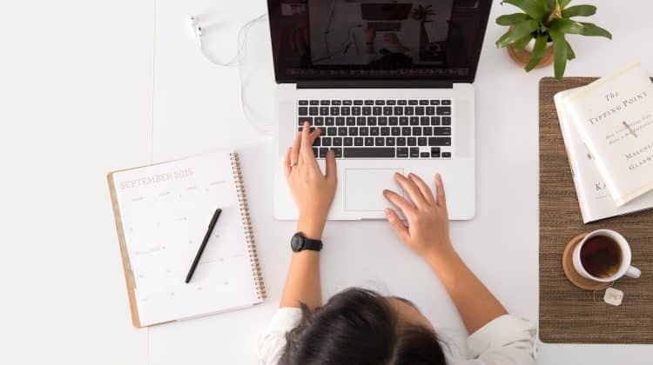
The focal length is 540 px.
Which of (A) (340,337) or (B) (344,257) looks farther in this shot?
(B) (344,257)

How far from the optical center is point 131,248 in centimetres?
89

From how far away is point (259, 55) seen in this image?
933 millimetres

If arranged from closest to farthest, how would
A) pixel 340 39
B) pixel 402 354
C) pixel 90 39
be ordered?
1. pixel 402 354
2. pixel 340 39
3. pixel 90 39

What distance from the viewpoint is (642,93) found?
856 mm

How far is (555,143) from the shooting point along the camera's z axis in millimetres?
893

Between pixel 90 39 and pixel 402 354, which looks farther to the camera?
pixel 90 39

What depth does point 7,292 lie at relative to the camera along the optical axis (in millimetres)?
970

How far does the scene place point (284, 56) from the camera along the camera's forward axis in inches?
33.7

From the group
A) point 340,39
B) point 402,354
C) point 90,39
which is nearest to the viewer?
point 402,354

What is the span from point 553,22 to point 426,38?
0.63 ft

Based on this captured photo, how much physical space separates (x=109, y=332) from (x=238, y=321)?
0.25 meters

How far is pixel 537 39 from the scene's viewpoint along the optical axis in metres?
0.82

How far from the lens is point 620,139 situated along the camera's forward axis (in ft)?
2.79

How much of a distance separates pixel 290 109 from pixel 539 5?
1.36 feet

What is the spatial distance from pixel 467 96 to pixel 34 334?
869 mm

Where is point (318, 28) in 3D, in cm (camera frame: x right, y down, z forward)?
(-1, -23, 81)

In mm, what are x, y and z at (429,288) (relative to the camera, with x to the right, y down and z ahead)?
(168, 174, 874)

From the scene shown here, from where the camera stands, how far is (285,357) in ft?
2.37

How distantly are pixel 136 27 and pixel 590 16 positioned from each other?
0.80 m

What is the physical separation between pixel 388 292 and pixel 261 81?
16.4 inches

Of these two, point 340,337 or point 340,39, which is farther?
point 340,39

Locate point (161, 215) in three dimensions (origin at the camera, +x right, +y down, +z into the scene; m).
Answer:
(-0.27, 0.05, 0.89)
